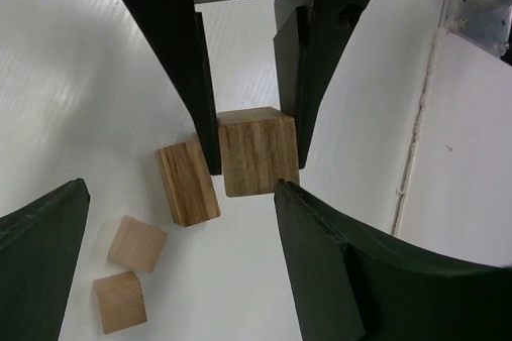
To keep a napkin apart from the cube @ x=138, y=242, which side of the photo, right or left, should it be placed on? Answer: Right.
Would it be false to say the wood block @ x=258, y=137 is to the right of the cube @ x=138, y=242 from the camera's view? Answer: No.
